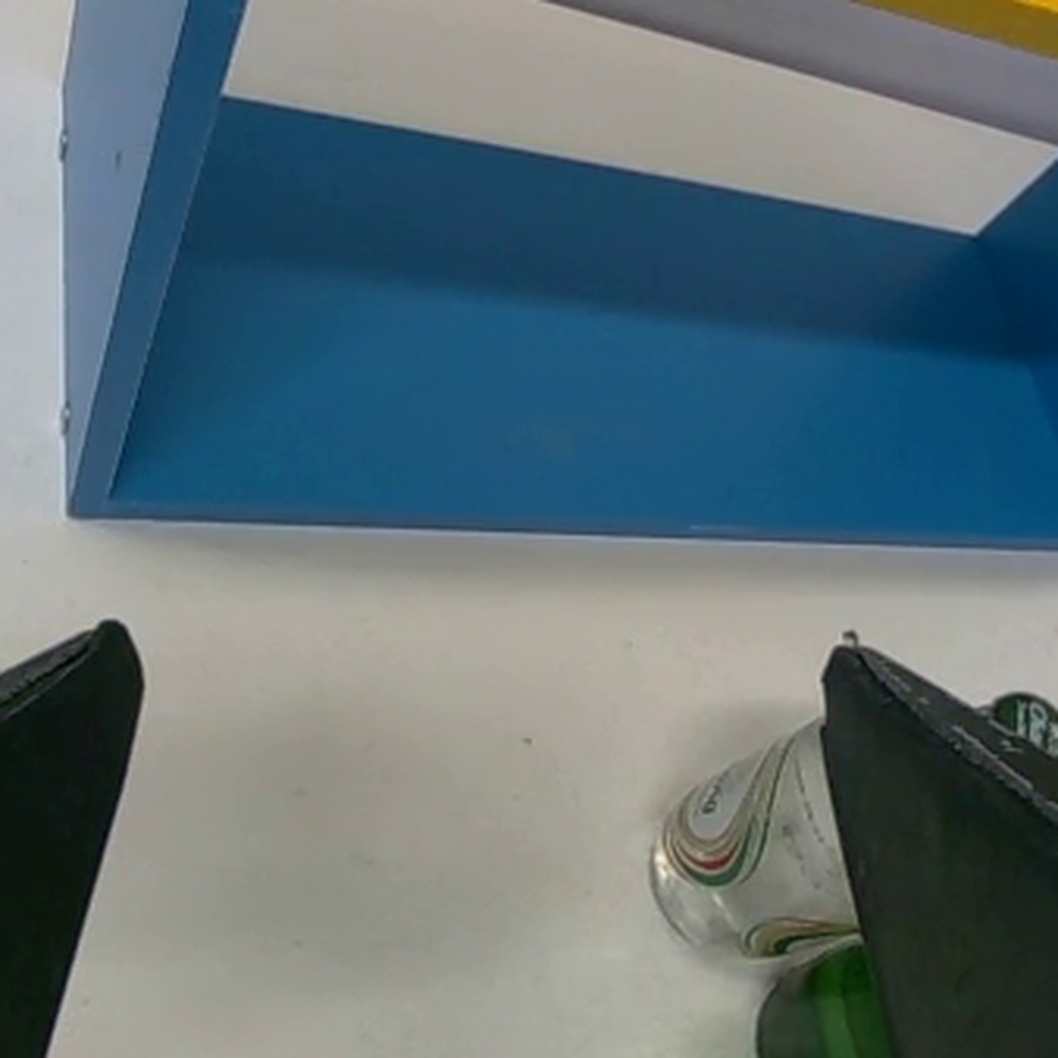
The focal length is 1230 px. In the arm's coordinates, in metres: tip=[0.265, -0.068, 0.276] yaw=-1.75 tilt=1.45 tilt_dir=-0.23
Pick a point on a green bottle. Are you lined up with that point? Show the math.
Green bottle: pixel (824, 1043)
Spot straight below the gripper: (133, 1020)
Offset right in the picture ≈ 0.216 m
Offset up in the picture ≈ 0.005 m
Picture right, in the arm's axes = (cos(yaw), sin(yaw)) = (cos(-1.75), sin(-1.75)) = (-0.178, -0.984)
Picture up, in the arm's axes = (-sin(yaw), cos(yaw)) = (0.984, -0.178)
Move = offset right × picture right + offset up × picture up = 0.216 × (-0.178, -0.984) + 0.005 × (0.984, -0.178) = (-0.034, -0.213) m
Target = tip + move = (0.265, -0.068) + (-0.034, -0.213) = (0.231, -0.281) m
Length of the move = √((-0.034)² + (-0.213)²) = 0.216 m
Lined up (within 0.02 m)? 0.216 ≥ 0.02, so no
